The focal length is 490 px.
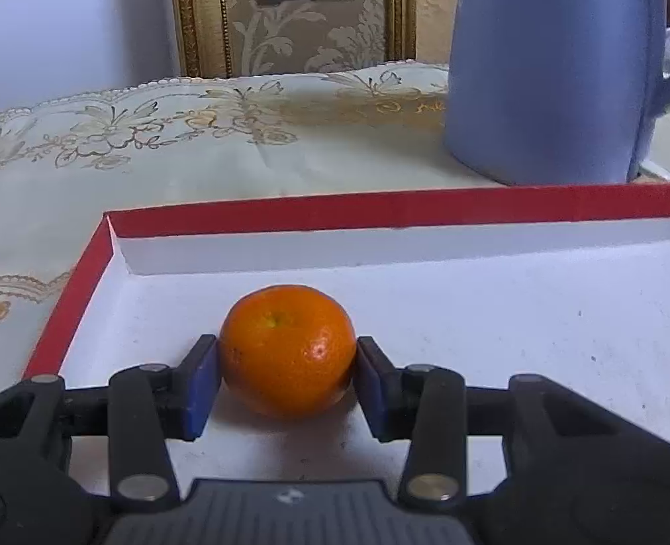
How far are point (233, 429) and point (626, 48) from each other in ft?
0.93

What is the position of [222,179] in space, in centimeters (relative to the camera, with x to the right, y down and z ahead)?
(-6.9, -5.7, 29.5)

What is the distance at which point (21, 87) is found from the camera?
0.64 m

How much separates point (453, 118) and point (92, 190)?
9.72 inches

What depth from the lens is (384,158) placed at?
1.058 ft

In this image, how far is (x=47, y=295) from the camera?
212 mm

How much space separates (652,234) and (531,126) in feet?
0.32

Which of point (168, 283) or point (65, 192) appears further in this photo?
point (65, 192)

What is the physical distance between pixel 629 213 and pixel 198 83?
0.41 meters

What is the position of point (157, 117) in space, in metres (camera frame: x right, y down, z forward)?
(-0.150, -0.130, 0.385)

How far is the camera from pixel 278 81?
45.7 cm

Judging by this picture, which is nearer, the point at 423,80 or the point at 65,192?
the point at 65,192

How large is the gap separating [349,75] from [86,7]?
18.88 inches

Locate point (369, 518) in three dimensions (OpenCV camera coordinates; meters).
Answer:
(0.005, 0.032, 0.059)

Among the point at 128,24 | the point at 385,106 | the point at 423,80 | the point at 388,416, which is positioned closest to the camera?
the point at 388,416

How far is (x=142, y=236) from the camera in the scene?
209mm

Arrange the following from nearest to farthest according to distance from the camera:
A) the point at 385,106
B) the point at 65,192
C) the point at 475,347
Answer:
the point at 475,347 < the point at 65,192 < the point at 385,106

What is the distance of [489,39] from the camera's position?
0.27m

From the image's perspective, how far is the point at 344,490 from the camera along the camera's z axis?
6.5cm

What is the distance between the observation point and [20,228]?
0.833 ft

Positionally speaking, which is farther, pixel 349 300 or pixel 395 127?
pixel 395 127

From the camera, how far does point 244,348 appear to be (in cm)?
14.1

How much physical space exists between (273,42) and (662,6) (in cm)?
60.7
